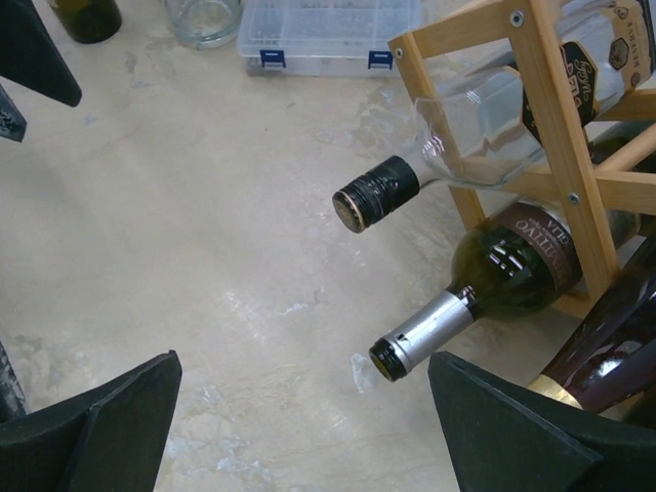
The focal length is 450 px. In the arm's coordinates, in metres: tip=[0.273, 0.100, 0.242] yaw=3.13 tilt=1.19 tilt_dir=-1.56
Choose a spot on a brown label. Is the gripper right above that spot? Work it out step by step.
Brown label: at (522, 217)
Where the gripper would land: (326, 425)
Gap right in the picture ≈ 0.140 m
Gap up in the picture ≈ 0.119 m
Picture right, in the arm's axes = (cos(yaw), sin(yaw)) = (cos(3.13), sin(3.13)) = (-1.000, 0.012)
Picture up, in the arm's axes = (-sin(yaw), cos(yaw)) = (-0.012, -1.000)
Move = gap right × picture right + gap up × picture up = 0.140 × (-1.000, 0.012) + 0.119 × (-0.012, -1.000) = (-0.141, -0.117) m
Target = tip + move = (0.273, 0.100) + (-0.141, -0.117) = (0.132, -0.017) m
Distance to move = √((-0.141)² + (-0.117)²) = 0.183 m
Lined up (within 0.02 m)? 0.183 ≥ 0.02, so no
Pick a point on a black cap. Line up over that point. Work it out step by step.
Black cap: at (383, 189)
Where the gripper would land: (326, 425)
Gap right in the picture ≈ 0.042 m
Gap up in the picture ≈ 0.114 m
Picture right, in the arm's axes = (cos(yaw), sin(yaw)) = (cos(3.13), sin(3.13)) = (-1.000, 0.012)
Picture up, in the arm's axes = (-sin(yaw), cos(yaw)) = (-0.012, -1.000)
Move = gap right × picture right + gap up × picture up = 0.042 × (-1.000, 0.012) + 0.114 × (-0.012, -1.000) = (-0.043, -0.113) m
Target = tip + move = (0.273, 0.100) + (-0.043, -0.113) = (0.230, -0.013) m
Distance to move = √((-0.043)² + (-0.113)²) = 0.121 m
Lined up before moving (within 0.02 m)? 0.121 ≥ 0.02, so no
